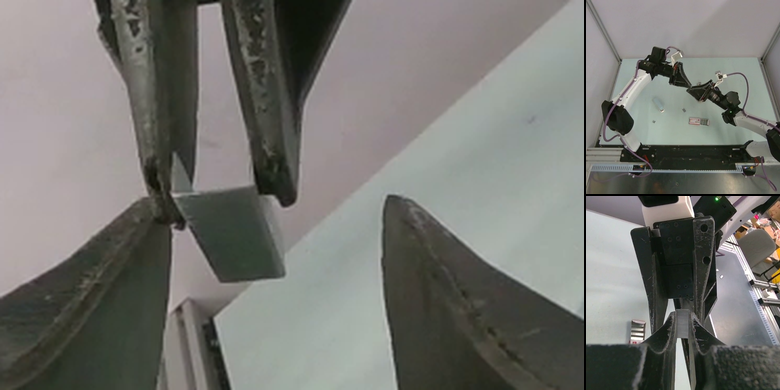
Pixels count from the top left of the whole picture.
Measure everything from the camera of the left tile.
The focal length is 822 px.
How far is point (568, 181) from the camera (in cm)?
57.9
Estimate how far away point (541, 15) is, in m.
0.778
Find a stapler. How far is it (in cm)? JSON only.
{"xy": [227, 233], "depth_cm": 13.8}
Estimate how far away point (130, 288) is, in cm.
11.2
